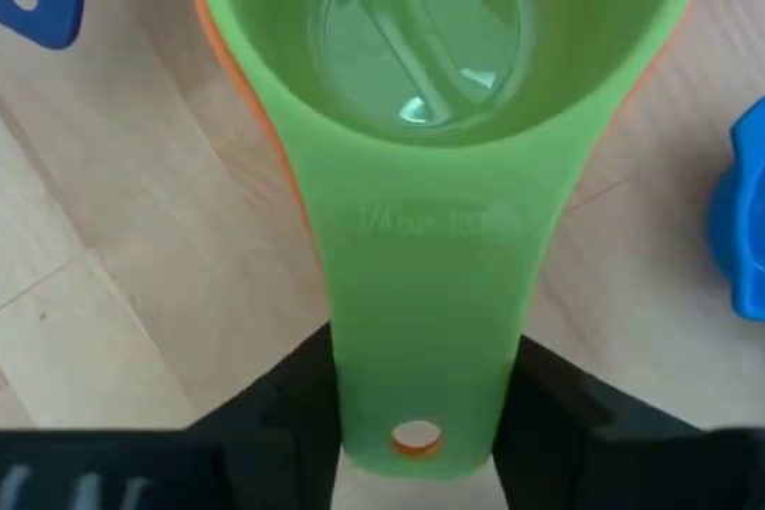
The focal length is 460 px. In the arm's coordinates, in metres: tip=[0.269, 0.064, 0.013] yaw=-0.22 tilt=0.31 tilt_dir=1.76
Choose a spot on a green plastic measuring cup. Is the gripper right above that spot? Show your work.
Green plastic measuring cup: pixel (427, 169)
Where the gripper would land: (405, 334)
Gap right in the image ≈ 0.005 m
Gap up in the image ≈ 0.034 m
Image right, in the arm's axes = (cos(yaw), sin(yaw)) = (cos(-0.22), sin(-0.22)) = (0.976, -0.218)
Image up, in the arm's axes = (-sin(yaw), cos(yaw)) = (0.218, 0.976)
Move = gap right × image right + gap up × image up = 0.005 × (0.976, -0.218) + 0.034 × (0.218, 0.976) = (0.012, 0.032) m
Target = tip + move = (0.269, 0.064) + (0.012, 0.032) = (0.281, 0.096) m
Length of the move = √(0.012² + 0.032²) = 0.034 m
Lined up (within 0.02 m)? 0.034 ≥ 0.02, so no
